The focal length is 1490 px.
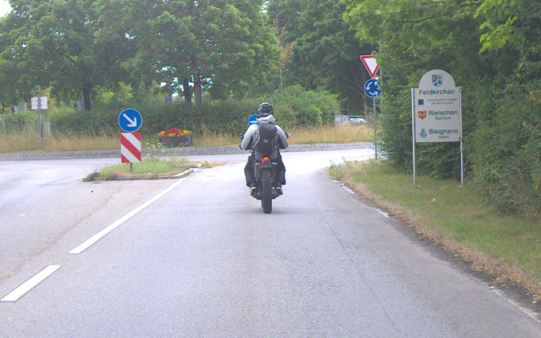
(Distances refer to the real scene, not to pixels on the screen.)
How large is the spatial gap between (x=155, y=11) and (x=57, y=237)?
42.9 m

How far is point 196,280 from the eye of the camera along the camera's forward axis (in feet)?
45.7

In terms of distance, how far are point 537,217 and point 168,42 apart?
4767 cm

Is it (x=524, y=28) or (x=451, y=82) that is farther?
(x=451, y=82)

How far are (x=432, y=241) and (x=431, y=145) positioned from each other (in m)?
17.2

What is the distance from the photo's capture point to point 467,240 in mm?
17836

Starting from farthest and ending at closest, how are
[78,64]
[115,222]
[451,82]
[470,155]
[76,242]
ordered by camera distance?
[78,64], [470,155], [451,82], [115,222], [76,242]

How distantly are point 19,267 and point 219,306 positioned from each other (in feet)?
12.0

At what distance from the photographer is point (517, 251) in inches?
645

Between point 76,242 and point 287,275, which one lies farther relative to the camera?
point 76,242

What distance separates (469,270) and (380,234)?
4426 mm

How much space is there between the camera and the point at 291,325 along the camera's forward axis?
10971 mm

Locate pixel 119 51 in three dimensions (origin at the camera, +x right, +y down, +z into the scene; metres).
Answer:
(-6.86, -5.26, 67.14)

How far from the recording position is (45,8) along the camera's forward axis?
6738 centimetres

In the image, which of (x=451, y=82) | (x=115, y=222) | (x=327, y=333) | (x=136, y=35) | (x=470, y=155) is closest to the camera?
(x=327, y=333)

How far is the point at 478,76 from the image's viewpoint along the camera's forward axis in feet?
94.5

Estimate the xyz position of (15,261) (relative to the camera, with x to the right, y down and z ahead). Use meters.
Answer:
(-2.69, 0.97, 15.73)

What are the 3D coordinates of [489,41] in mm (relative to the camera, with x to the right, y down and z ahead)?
(4018, -2320, 27230)

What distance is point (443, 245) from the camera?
17892 millimetres

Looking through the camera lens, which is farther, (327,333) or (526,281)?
(526,281)

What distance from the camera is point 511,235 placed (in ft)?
61.6

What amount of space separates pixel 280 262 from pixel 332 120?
166ft

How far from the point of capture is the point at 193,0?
60643 mm
